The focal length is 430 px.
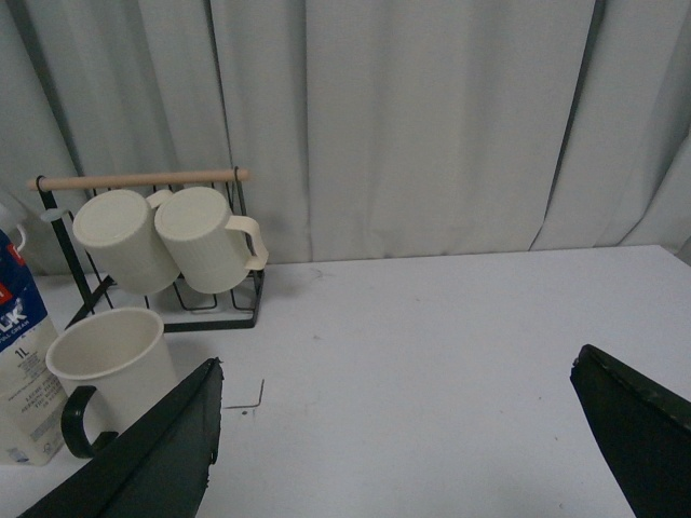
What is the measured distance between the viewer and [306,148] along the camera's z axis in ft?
1.765

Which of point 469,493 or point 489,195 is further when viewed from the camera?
point 489,195

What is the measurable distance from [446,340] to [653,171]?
38.7cm

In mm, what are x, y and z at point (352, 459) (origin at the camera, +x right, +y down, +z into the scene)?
(6, 168, 368)

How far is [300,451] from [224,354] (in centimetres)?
15.9

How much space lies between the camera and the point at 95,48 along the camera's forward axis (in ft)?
1.482

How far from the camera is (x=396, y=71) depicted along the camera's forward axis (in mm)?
492

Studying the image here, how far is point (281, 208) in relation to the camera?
1.916 ft

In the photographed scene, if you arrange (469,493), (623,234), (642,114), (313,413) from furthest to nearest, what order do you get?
(623,234), (642,114), (313,413), (469,493)

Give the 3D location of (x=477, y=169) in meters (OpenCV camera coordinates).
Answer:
(0.175, -0.125, 0.570)

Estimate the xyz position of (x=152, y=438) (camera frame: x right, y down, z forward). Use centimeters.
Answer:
(-3.3, 3.0, 7.3)

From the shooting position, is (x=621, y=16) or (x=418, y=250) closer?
(x=621, y=16)

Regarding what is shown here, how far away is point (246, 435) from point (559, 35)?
52.9 cm

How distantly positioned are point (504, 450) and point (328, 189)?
1.200 ft

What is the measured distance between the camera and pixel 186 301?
1.813ft

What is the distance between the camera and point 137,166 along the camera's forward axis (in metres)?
0.530

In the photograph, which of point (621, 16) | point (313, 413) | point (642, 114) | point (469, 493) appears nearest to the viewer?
point (469, 493)

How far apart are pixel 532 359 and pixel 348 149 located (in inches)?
12.90

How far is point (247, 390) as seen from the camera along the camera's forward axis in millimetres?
438

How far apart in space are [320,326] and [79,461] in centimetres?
27.1

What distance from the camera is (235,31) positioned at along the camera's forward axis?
0.453m

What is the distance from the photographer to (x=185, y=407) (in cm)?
8.1
